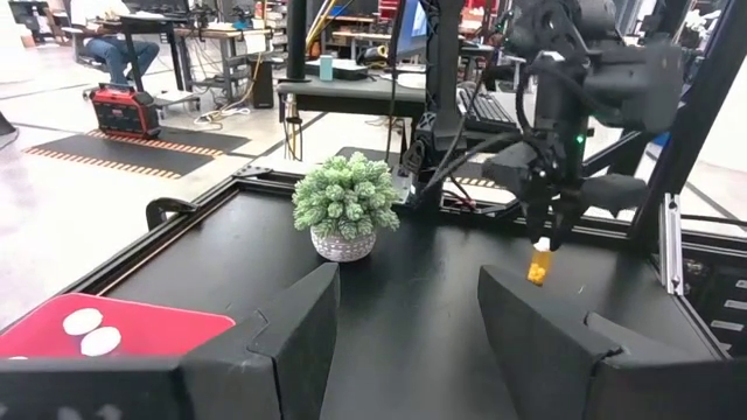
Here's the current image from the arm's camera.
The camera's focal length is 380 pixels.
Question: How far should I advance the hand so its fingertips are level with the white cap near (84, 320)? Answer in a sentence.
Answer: In the pointing direction, the distance still to close between the jaws and the white cap near (84, 320) is 20.6 centimetres.

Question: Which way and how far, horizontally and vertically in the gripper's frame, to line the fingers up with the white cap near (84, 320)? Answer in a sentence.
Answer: In the tool frame, pointing the fingers straight at the white cap near (84, 320) calls for a shift of 29.3 centimetres to the left and 16.5 centimetres down.

